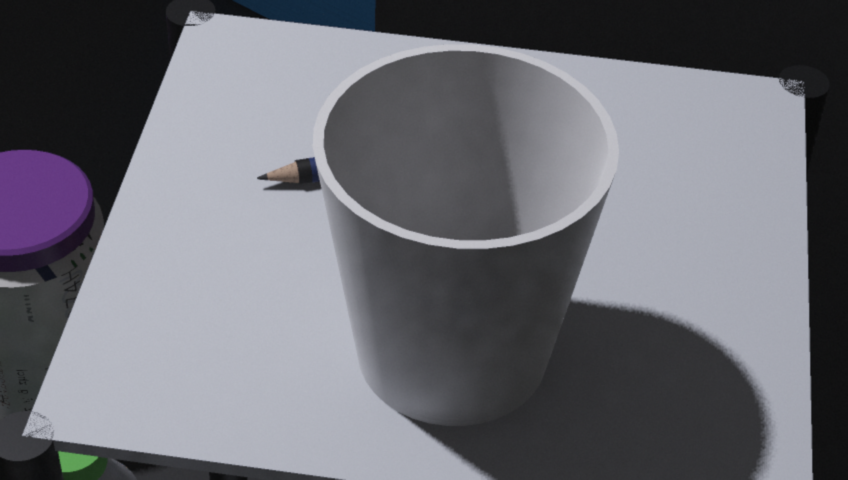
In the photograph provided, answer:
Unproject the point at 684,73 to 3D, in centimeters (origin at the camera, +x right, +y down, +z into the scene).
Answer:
(9.8, -6.3, 64.7)

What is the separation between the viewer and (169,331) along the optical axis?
1.794 ft

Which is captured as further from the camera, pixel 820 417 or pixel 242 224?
pixel 820 417

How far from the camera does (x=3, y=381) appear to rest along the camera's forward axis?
0.856 m

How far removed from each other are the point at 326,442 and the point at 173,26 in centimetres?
21.4

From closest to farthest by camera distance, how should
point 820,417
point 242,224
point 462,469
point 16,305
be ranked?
point 462,469 → point 242,224 → point 16,305 → point 820,417

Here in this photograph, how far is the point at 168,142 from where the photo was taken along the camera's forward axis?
0.610 meters

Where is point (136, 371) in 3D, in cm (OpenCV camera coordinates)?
(-9.0, 4.1, 53.4)

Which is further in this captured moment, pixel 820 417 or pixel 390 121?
pixel 820 417

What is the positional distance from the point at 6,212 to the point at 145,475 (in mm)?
164

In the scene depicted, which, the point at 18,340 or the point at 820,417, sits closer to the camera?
the point at 18,340

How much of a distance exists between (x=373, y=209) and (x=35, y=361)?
36.8 cm

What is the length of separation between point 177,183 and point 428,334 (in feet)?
0.486

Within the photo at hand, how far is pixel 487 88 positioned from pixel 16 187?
0.377 metres

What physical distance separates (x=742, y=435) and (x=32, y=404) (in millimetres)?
453

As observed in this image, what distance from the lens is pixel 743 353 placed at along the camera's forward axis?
0.548 metres

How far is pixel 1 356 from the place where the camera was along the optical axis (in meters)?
0.842

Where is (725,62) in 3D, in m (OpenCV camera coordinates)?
(0.171, -0.101, 0.972)

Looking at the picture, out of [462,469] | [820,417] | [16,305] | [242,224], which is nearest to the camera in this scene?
[462,469]

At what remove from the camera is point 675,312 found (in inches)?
22.02

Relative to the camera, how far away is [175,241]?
1.887 ft

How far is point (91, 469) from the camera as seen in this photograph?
28.52 inches

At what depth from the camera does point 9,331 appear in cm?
82.7
